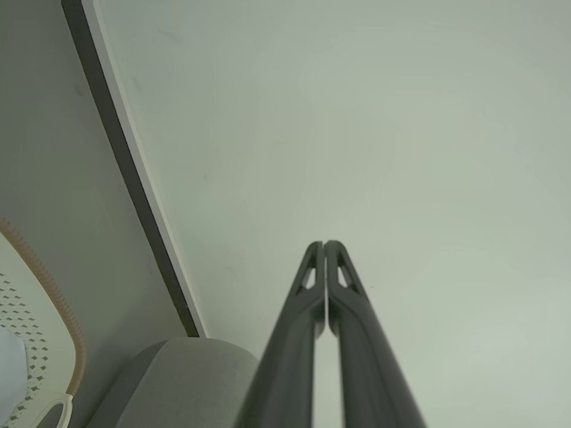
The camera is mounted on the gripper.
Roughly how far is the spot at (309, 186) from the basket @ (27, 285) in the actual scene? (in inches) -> about 19.7 in
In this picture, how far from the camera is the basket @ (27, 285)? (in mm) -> about 386 mm
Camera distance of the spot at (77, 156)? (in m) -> about 0.606 m
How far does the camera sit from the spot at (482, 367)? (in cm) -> about 88.4 cm
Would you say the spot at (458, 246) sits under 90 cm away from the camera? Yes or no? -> yes
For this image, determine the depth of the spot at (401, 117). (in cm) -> about 56.8 cm
